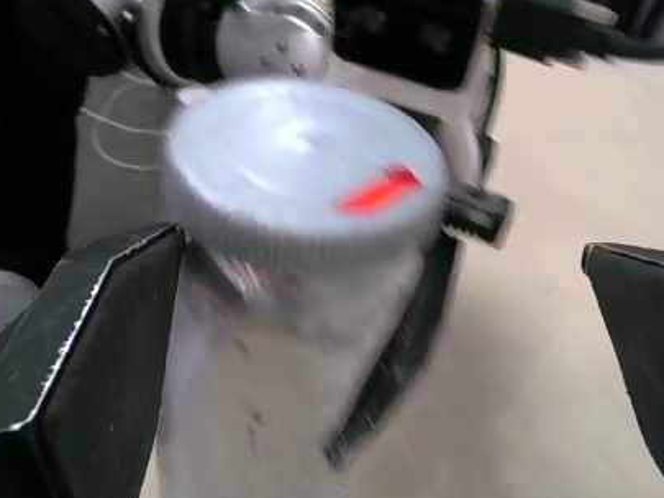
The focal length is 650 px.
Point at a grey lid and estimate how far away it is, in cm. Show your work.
Location: (271, 158)
Edges: (166, 167), (447, 185)
Size in pixels = √((447 − 166)² + (185 − 167)²) = 282 px
Real size ≈ 4.8 cm
Distance = focal length × real size ÷ size in pixels = 650 × 4.8 ÷ 282 = 11.1 cm
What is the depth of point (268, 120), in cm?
11.8
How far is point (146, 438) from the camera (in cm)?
8.1
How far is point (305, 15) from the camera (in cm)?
28.2
